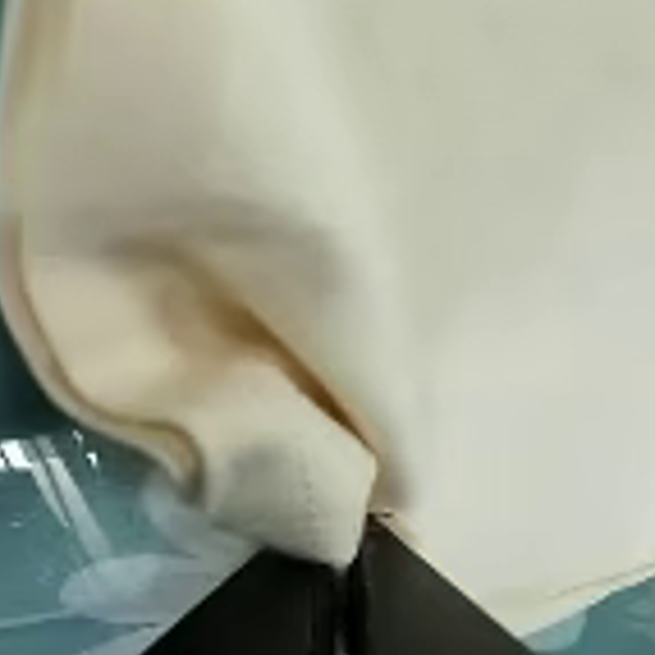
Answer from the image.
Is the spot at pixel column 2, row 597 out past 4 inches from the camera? yep
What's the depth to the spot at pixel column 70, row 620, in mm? 178 millimeters
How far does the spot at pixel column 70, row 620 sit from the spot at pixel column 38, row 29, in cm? 9.9 centimeters
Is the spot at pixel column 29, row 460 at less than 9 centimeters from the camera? nope
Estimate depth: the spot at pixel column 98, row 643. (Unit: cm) 18.5 centimeters
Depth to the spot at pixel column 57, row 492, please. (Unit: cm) 15.9 centimeters
